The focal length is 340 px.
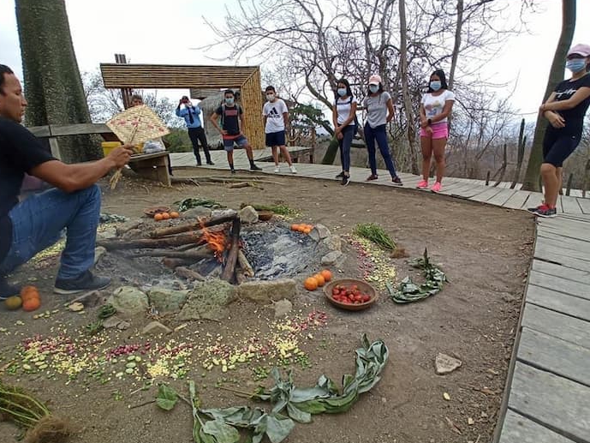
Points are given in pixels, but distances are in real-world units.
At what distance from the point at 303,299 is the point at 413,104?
1054 cm

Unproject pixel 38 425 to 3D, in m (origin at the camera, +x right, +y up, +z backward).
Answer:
(-0.91, -0.72, -1.22)

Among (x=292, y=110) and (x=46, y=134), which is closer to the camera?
(x=46, y=134)

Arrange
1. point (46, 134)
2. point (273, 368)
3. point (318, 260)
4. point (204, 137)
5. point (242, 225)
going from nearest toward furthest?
point (273, 368)
point (318, 260)
point (242, 225)
point (46, 134)
point (204, 137)

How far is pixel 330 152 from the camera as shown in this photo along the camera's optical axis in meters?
12.6

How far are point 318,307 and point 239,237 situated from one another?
3.69ft

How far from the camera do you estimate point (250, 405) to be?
4.65 ft

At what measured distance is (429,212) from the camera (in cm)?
441

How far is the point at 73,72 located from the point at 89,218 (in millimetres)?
5270

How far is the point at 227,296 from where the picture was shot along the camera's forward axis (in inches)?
81.8

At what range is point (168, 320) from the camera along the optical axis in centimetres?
195

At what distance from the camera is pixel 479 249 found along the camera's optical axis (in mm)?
3188

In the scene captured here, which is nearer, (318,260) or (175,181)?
(318,260)

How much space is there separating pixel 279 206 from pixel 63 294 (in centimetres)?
268

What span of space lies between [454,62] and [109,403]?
11135mm

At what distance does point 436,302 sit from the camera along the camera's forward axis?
7.36 ft

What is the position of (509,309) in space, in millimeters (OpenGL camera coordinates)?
(1350, -554, -2158)

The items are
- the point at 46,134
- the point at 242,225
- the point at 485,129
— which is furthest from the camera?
the point at 485,129

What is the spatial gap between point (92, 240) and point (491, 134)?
56.6 ft

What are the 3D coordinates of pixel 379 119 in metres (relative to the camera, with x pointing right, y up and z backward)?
(1.41, 1.70, -5.70)

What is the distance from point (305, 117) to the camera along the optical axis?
1635cm

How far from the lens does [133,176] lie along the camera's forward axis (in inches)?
250
